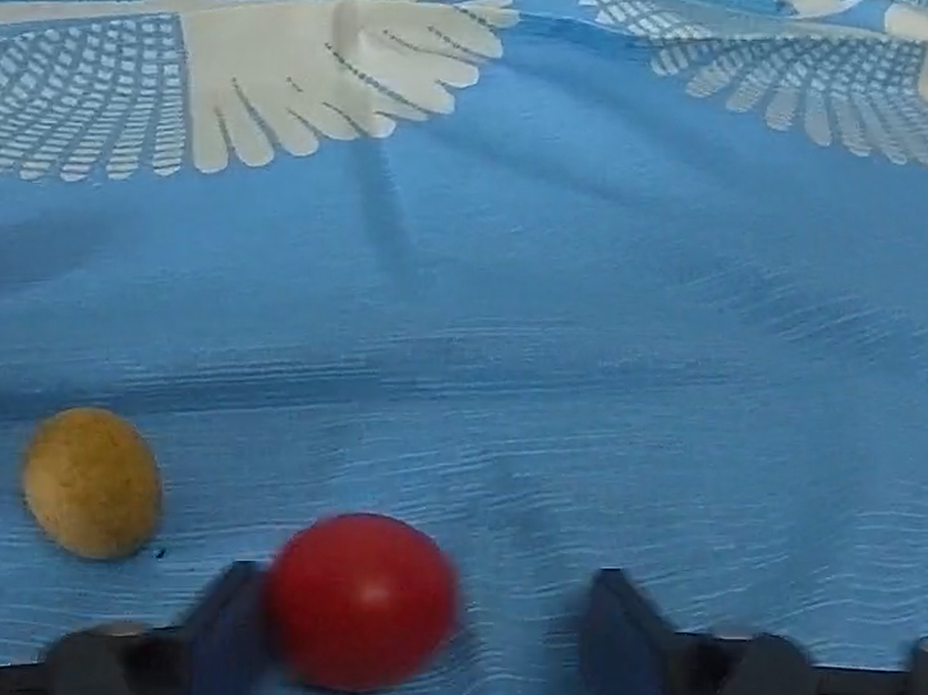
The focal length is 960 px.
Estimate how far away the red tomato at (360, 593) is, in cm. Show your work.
Physical span ≈ 2.7 cm
Edges: (355, 515), (368, 690)
Span in pixels = sqrt((368 - 355)^2 + (690 - 515)^2) = 175 px
Distance = focal length * physical span / span in pixels = 960 * 2.7 / 175 = 14.8 cm
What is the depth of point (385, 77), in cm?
31.6
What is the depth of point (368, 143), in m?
0.282
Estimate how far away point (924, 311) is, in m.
0.226
